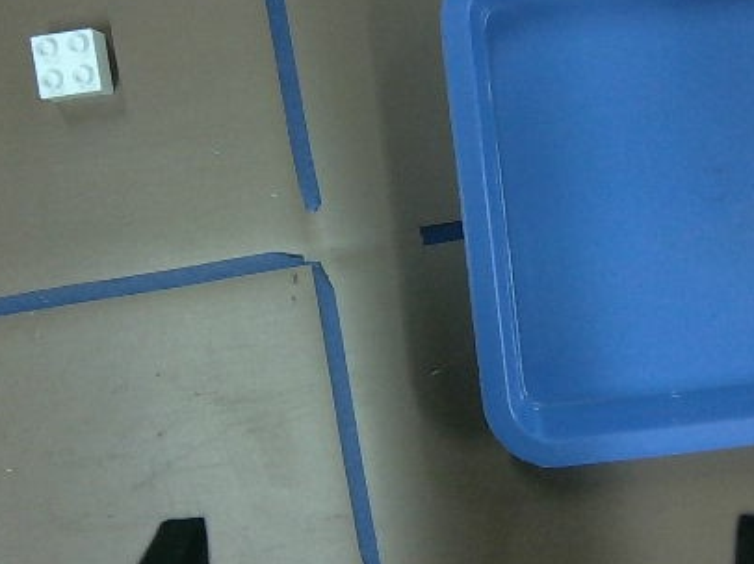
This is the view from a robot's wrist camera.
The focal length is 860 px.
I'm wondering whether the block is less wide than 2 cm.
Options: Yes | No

No

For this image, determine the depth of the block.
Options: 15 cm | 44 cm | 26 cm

44 cm

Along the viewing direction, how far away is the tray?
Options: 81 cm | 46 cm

46 cm

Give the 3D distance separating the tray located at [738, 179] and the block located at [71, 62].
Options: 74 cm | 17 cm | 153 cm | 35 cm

35 cm

